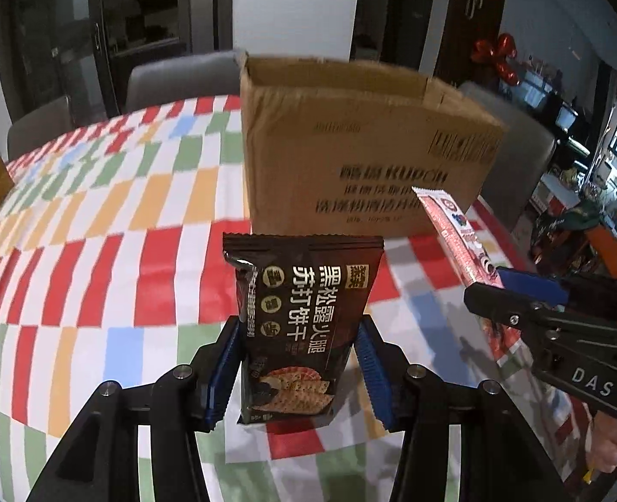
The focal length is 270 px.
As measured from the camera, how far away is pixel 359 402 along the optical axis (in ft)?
0.558

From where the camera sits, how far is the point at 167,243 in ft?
0.810

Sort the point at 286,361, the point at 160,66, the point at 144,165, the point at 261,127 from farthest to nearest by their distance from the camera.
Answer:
the point at 160,66, the point at 144,165, the point at 261,127, the point at 286,361

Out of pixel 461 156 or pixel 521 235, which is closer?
pixel 461 156

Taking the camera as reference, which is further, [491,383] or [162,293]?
[162,293]

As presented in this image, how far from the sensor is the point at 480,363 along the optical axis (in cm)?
19.1

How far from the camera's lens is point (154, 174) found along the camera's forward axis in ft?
1.057

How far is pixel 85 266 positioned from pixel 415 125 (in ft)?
1.120

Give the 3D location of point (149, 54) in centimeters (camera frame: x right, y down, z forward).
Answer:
(-184.1, -233.9, 205.9)

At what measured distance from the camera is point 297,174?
184mm

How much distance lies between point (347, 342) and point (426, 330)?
5.26 inches

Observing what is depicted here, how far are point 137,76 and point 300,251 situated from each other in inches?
31.67

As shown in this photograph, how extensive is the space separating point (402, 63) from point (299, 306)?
332.1cm

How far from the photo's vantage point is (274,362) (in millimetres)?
109

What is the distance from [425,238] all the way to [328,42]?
128.6 cm

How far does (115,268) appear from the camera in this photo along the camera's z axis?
21.9 cm

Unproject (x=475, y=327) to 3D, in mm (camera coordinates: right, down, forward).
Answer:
(163, 74, 214)

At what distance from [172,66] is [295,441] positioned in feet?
2.743

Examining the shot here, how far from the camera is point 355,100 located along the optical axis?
145 millimetres

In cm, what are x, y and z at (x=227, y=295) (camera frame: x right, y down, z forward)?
(-6.9, 3.8, 21.7)

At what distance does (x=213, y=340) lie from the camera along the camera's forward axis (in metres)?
0.190

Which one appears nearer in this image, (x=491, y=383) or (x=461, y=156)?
(x=491, y=383)

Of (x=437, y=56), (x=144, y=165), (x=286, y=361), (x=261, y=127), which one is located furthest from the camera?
(x=437, y=56)
